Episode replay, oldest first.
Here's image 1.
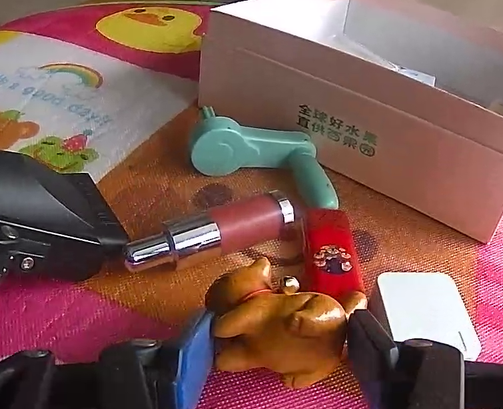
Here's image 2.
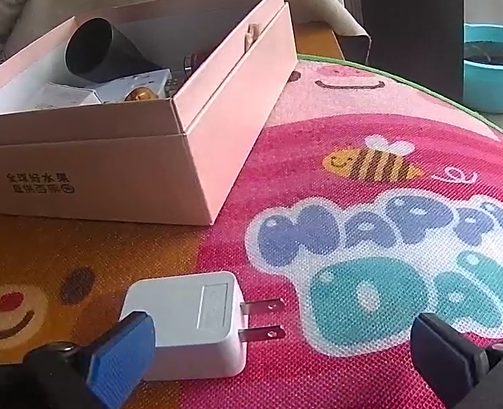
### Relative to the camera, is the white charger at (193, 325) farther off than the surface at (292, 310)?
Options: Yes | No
No

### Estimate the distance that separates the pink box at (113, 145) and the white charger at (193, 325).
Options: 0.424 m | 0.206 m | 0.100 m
0.100 m

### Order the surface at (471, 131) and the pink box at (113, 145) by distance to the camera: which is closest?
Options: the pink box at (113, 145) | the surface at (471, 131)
the pink box at (113, 145)

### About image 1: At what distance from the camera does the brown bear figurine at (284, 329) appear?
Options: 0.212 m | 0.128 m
0.128 m

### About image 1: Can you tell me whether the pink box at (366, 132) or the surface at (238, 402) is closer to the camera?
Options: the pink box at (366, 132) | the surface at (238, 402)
the surface at (238, 402)

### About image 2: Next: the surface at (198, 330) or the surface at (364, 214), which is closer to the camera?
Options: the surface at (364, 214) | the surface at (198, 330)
the surface at (198, 330)

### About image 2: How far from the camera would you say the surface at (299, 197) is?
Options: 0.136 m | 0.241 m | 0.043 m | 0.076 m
0.241 m

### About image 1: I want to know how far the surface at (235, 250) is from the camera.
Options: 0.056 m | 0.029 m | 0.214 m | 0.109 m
0.214 m

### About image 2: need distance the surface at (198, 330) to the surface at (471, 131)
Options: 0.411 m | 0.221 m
0.221 m

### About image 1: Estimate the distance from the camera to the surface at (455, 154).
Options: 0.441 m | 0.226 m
0.226 m

